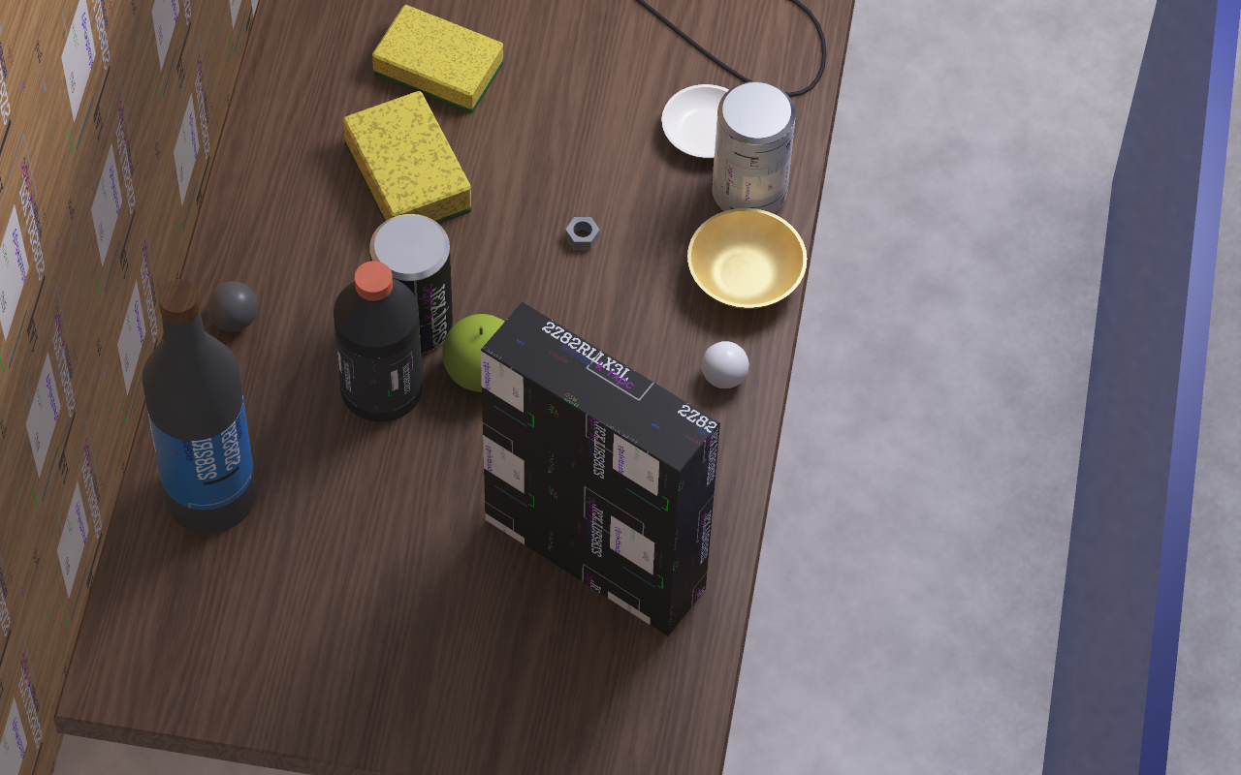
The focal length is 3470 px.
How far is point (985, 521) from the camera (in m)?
3.809
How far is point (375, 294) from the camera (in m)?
2.780
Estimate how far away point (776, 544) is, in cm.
378.9
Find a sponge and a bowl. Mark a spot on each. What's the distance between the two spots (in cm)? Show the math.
Sponge: at (407, 160), depth ≈ 300.4 cm
Bowl: at (693, 119), depth ≈ 307.5 cm
Gap across the image ≈ 25.2 cm
Depth gap = 307.5 - 300.4 = 7.1 cm
Straight-line distance = sqrt(gap across the image^2 + depth gap^2) = sqrt(25.2^2 + 7.1^2) = 26.2 cm
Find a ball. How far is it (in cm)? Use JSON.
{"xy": [725, 364], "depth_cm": 290.3}
